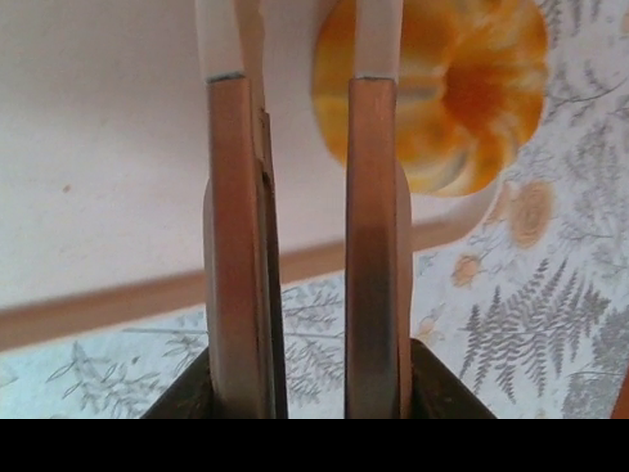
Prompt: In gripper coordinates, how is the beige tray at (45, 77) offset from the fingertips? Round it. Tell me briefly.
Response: Approximately 0.08 metres left, 0.04 metres up and 0.07 metres forward.

